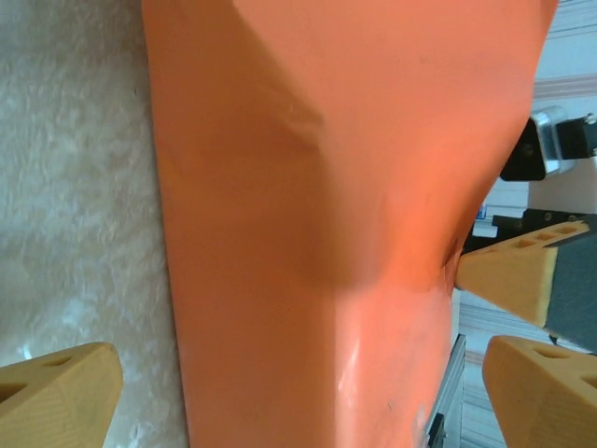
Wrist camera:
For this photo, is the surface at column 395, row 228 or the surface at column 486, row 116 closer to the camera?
The surface at column 395, row 228
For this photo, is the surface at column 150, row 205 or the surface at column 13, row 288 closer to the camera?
The surface at column 13, row 288
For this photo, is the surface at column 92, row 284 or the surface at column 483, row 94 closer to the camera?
The surface at column 92, row 284
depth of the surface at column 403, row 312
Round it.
13 cm
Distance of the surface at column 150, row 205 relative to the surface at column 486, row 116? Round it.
14 cm
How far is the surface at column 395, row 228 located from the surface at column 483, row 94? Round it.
7 cm
